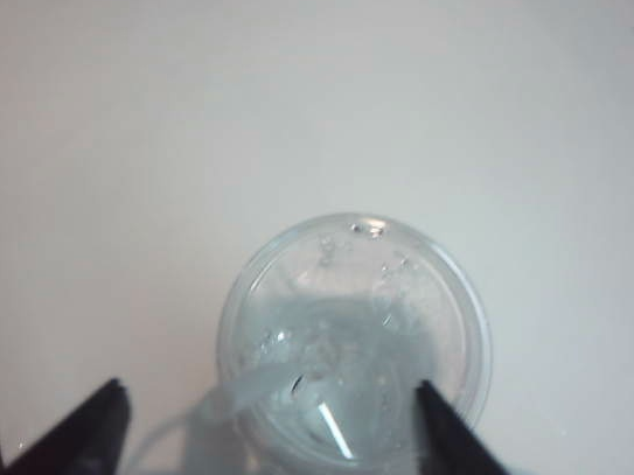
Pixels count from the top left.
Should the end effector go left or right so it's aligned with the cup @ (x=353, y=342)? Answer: Right
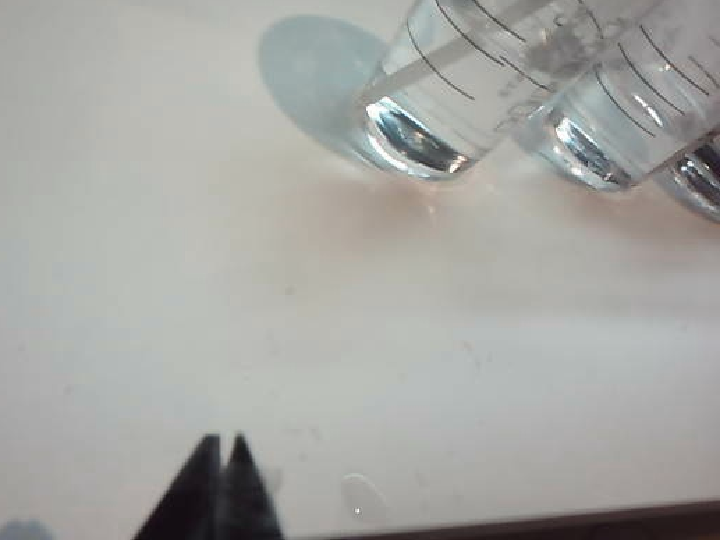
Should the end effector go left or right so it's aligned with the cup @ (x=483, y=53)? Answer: Right
